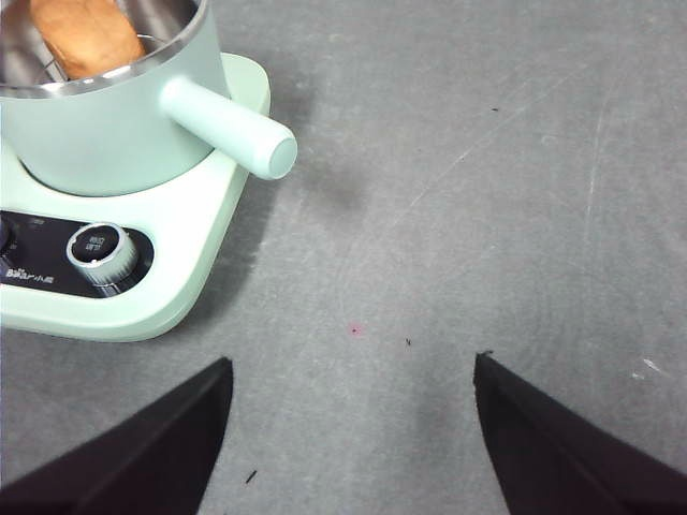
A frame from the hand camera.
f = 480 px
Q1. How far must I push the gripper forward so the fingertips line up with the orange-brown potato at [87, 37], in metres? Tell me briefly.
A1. It's 0.198 metres.

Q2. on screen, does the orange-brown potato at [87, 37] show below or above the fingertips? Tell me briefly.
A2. In the image, the orange-brown potato at [87, 37] is above the fingertips.

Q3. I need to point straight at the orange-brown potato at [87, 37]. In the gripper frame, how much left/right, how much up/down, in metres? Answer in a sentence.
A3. Move the gripper 0.151 metres to the left and 0.088 metres up.

